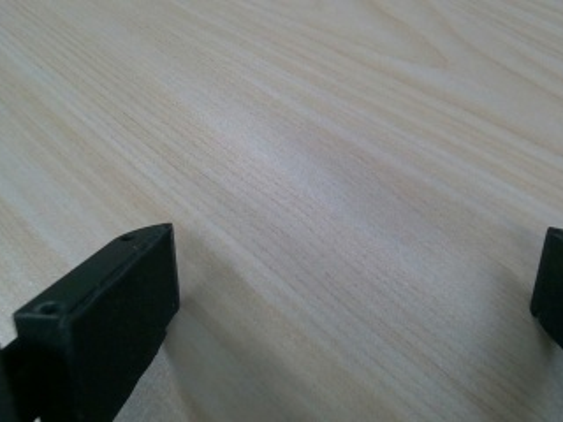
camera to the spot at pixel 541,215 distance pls 4.2 inches, roughly.
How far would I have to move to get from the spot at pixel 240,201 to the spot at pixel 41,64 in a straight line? It comes to 3.9 inches.
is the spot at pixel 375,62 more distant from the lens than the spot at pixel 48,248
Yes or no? Yes
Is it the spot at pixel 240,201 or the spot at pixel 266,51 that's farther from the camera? It would be the spot at pixel 266,51.
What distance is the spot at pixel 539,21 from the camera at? Looks like 5.6 inches.
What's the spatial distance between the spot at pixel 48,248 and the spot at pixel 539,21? Estimated: 7.5 inches.
